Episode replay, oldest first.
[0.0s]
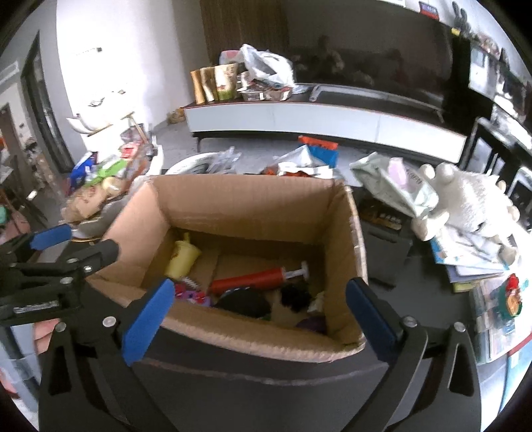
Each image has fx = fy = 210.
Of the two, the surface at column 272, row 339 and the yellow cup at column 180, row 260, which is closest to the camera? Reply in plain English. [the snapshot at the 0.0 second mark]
Measured from the camera, the closer of the surface at column 272, row 339 and the yellow cup at column 180, row 260 is the surface at column 272, row 339.

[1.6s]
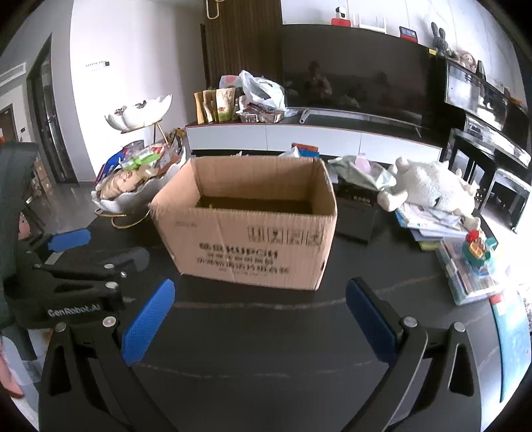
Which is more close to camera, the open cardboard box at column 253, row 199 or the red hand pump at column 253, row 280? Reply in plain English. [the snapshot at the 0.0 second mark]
Checking the open cardboard box at column 253, row 199 against the red hand pump at column 253, row 280, the one with less depth is the open cardboard box.

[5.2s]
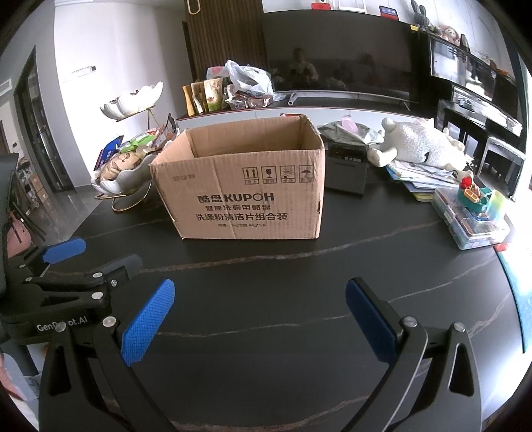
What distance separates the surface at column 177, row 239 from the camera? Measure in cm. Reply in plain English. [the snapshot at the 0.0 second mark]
From where the picture was taken, the surface at column 177, row 239 is about 28.0 cm away.

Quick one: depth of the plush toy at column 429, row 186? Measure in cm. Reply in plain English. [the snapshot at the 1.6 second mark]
From the look of it, the plush toy at column 429, row 186 is 34.3 cm from the camera.

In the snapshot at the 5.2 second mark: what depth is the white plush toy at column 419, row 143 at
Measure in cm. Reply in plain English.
The scene depth at the white plush toy at column 419, row 143 is 34.9 cm.

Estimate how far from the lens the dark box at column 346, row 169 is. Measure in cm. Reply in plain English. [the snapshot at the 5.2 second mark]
The camera is separated from the dark box at column 346, row 169 by 39.4 cm.

